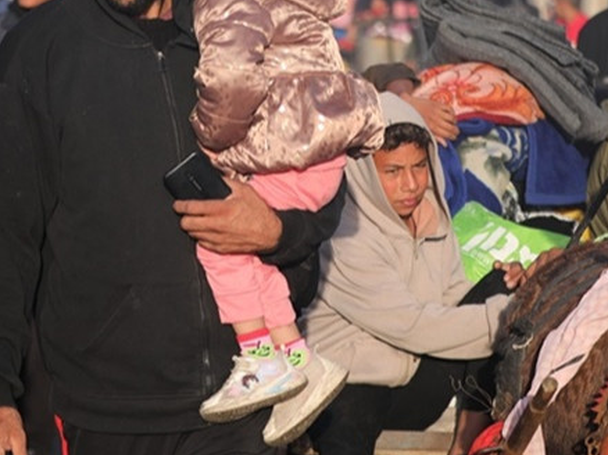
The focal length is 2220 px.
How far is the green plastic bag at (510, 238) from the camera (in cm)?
688.3
